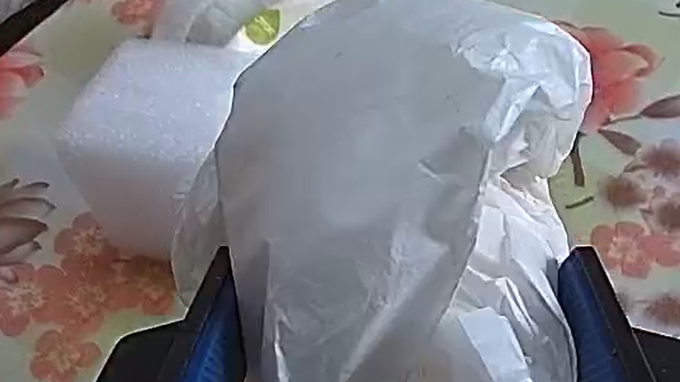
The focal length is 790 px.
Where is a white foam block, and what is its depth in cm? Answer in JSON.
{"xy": [141, 130], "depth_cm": 22.9}
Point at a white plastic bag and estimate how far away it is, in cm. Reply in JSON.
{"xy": [373, 182], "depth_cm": 10.0}
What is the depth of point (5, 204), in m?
0.287
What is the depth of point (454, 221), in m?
0.097
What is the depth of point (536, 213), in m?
0.114
